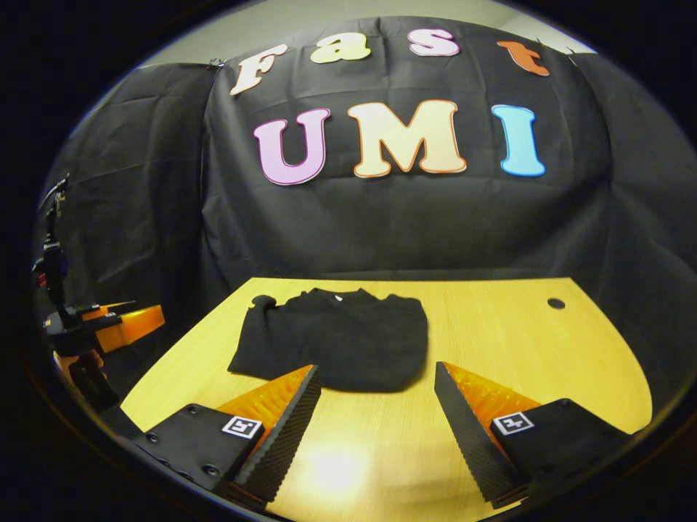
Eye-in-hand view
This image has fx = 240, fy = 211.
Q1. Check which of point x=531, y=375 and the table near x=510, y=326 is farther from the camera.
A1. It's the table near x=510, y=326.

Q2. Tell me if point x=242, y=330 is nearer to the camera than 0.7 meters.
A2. yes

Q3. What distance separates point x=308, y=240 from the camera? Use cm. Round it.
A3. Approximately 85 centimeters.

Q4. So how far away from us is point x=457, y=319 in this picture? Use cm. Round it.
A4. That's 46 centimeters.

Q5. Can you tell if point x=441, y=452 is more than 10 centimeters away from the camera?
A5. yes

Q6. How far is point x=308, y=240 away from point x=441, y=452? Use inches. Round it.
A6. Around 31 inches, point to point.

